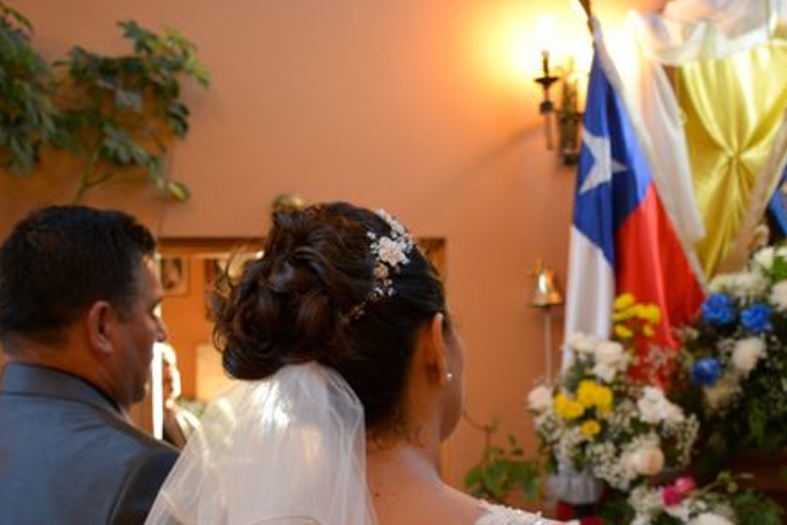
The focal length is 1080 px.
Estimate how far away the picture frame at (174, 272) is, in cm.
621.5
